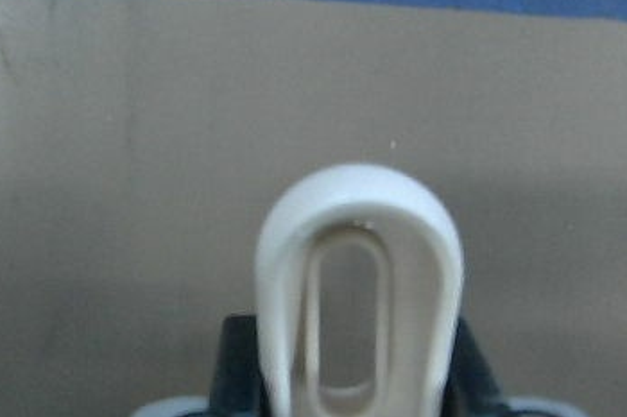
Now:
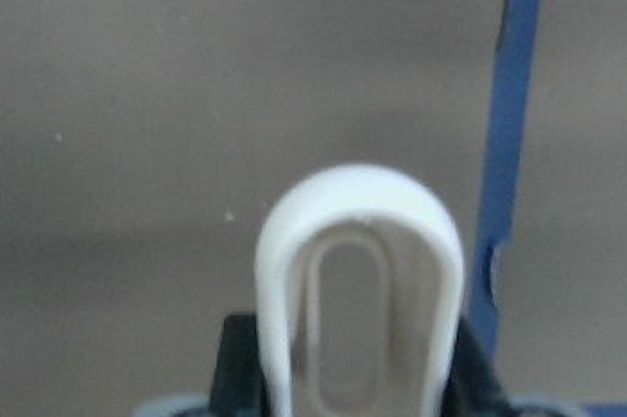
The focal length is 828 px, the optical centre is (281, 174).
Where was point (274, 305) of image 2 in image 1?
moved
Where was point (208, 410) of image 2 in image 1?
on the gripper
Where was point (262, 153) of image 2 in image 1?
out of view
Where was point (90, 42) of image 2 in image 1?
out of view
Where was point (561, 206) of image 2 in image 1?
out of view
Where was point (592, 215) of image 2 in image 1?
out of view
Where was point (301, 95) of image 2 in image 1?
out of view
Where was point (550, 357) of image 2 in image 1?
out of view
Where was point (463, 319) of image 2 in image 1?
on the gripper
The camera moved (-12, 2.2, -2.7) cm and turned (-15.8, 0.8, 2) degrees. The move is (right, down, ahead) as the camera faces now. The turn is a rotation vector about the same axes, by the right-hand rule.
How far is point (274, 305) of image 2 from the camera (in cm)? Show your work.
In image 1: it moved, so can't triangulate
Depth by eye ≈ 12.9 cm
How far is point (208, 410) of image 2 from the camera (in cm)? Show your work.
In image 1: it moves with the camera, so can't triangulate
Depth by eye ≈ 11.4 cm
